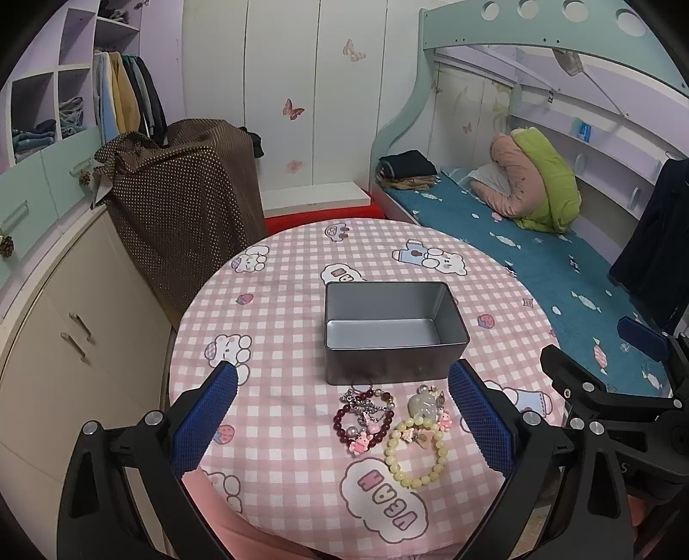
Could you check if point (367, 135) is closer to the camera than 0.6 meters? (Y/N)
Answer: N.
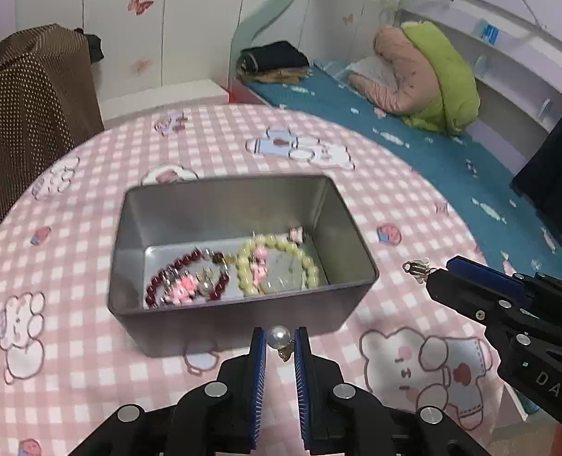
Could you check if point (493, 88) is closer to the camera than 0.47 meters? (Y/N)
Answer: N.
